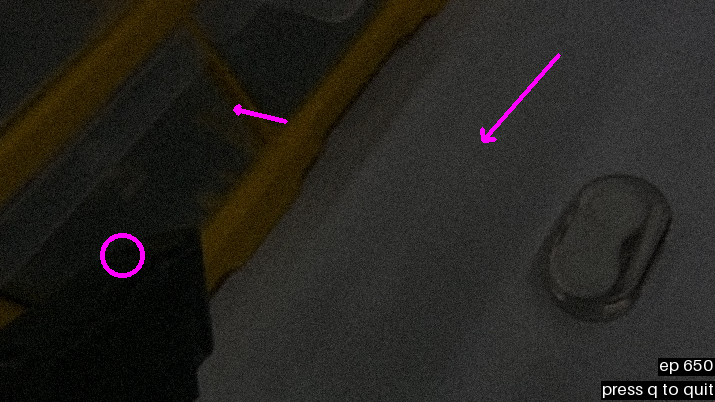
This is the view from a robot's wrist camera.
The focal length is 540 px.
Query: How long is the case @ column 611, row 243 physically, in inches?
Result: 2.6
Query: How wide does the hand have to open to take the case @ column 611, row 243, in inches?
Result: 1.6
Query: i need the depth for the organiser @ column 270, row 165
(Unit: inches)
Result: 10.6
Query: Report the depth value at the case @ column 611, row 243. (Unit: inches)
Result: 8.7
